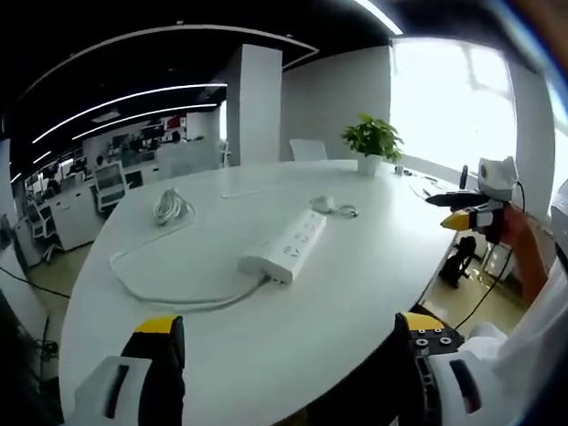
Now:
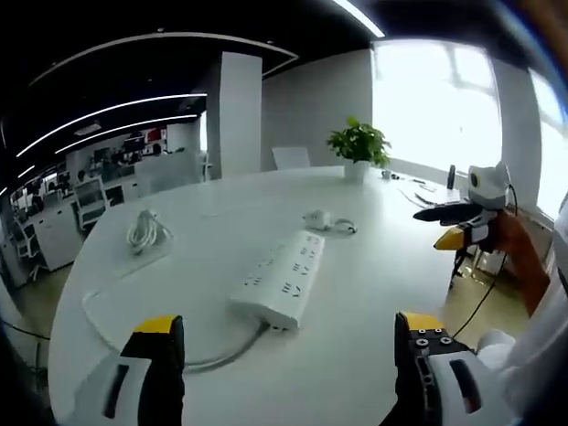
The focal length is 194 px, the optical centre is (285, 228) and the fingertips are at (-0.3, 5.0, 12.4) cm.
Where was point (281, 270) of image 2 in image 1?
[284, 237]
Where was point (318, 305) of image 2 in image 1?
[315, 266]
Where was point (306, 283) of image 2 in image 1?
[305, 248]
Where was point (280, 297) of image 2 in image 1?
[280, 255]
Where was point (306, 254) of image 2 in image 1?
[308, 227]
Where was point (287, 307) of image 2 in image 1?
[286, 263]
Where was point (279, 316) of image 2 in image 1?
[278, 269]
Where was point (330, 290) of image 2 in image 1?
[326, 257]
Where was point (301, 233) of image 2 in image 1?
[305, 212]
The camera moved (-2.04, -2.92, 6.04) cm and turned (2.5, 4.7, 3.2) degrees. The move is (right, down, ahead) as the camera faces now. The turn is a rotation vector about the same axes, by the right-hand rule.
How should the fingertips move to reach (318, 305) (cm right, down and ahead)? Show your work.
Same point in image 1: (315, 266)
Lens distortion: too large to triangulate
Estimated depth ≈ 24.1 cm
Right of the camera ≈ 4.4 cm
Down from the camera ≈ 10.3 cm
Offset = (right, down, depth) - fingertips = (4.4, 10.3, 24.1) - (-0.3, 5.0, 12.4) = (4.7, 5.3, 11.7) cm
Between the fingers? no
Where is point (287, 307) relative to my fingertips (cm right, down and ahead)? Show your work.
Same point in image 1: (286, 263)
Lens distortion: too large to triangulate
Estimated depth ≈ 20.9 cm
Right of the camera ≈ 0.2 cm
Down from the camera ≈ 9.1 cm
Offset = (right, down, depth) - fingertips = (0.2, 9.1, 20.9) - (-0.3, 5.0, 12.4) = (0.5, 4.1, 8.5) cm
Between the fingers? no
